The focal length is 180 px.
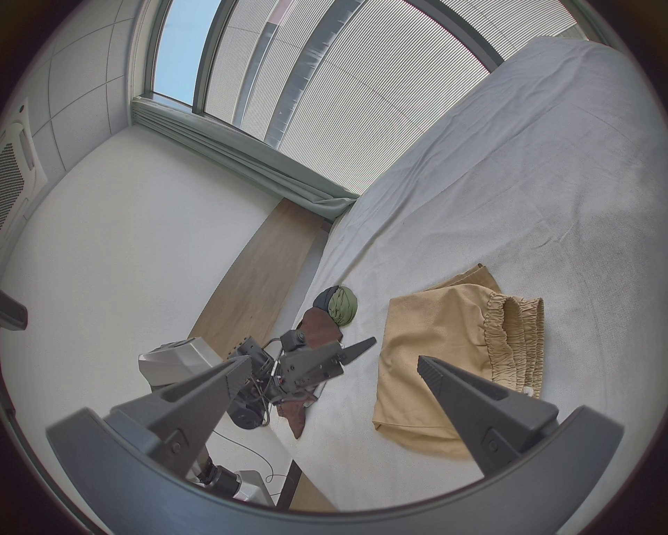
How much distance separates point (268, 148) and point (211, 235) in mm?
723

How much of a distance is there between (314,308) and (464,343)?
55.5 centimetres

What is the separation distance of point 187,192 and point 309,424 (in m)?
1.575

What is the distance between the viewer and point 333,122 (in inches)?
37.98

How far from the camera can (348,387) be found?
0.379m

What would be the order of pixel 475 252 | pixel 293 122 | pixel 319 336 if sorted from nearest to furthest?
pixel 475 252, pixel 319 336, pixel 293 122

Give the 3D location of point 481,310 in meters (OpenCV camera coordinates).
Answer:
(0.185, 0.053, 0.183)

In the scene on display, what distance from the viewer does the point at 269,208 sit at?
1344 millimetres

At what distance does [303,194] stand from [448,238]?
116.8cm

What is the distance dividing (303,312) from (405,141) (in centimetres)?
120.5

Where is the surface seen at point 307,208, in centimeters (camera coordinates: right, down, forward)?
(-20.6, -46.7, 138.1)

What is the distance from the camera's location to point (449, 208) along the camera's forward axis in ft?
1.246

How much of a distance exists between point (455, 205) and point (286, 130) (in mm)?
1237

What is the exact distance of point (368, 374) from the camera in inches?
13.86

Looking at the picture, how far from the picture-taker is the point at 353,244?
2.736 ft

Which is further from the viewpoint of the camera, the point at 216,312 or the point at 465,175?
the point at 216,312

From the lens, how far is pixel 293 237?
50.92 inches

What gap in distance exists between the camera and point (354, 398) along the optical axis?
340 millimetres

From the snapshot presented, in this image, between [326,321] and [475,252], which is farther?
[326,321]

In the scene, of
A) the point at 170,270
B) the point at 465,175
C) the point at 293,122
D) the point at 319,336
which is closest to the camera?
the point at 465,175

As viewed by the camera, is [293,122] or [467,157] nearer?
[467,157]

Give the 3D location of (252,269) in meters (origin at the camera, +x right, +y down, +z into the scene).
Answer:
(-0.497, 0.009, 1.056)

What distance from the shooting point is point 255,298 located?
98.9 centimetres
